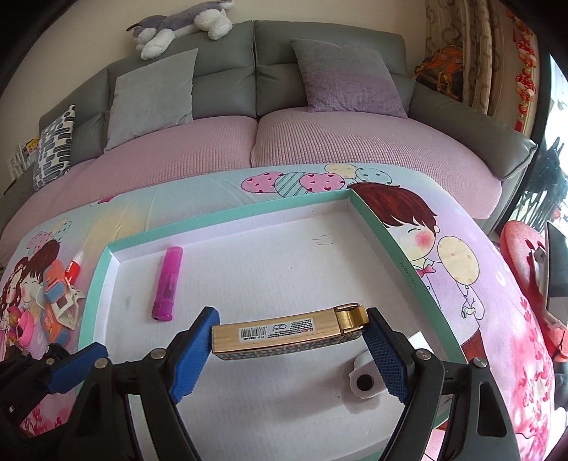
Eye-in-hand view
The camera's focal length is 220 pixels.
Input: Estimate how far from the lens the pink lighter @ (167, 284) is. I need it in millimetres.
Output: About 175 millimetres.
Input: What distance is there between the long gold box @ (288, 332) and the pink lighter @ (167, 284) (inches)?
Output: About 5.2 inches.
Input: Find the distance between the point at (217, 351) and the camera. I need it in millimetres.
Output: About 95 millimetres.
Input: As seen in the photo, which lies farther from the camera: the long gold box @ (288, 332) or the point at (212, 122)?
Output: The point at (212, 122).
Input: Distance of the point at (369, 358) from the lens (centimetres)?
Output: About 12.7 centimetres.
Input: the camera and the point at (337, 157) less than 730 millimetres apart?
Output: Yes.
